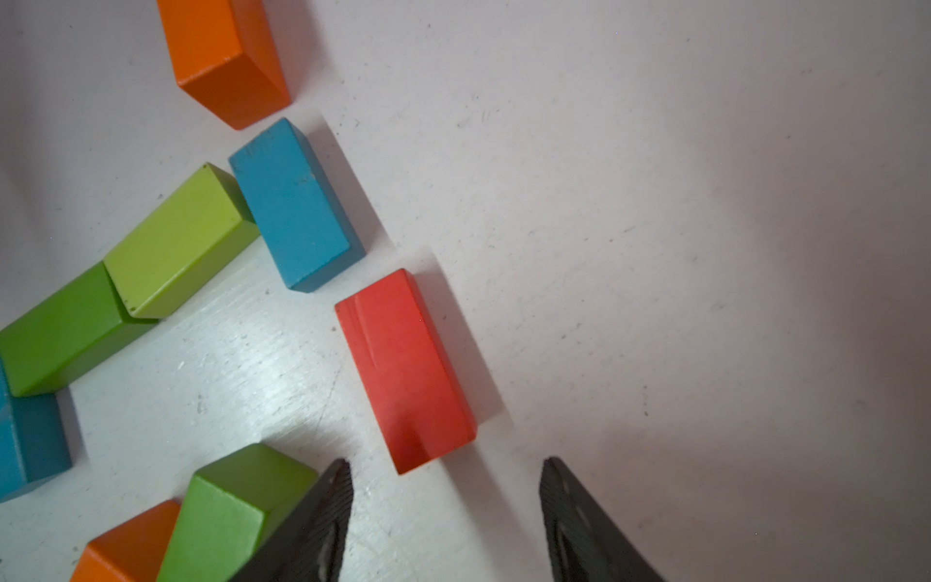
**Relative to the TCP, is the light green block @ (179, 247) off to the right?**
no

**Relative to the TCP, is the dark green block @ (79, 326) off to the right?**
no

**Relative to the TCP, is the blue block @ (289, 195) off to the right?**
no

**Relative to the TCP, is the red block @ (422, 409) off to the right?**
no

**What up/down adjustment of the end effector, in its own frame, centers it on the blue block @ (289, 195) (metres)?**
0.062 up

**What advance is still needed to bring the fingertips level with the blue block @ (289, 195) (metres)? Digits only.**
0.066

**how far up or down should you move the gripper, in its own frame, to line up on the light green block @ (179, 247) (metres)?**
0.043 up

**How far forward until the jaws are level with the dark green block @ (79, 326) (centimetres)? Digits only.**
5.1

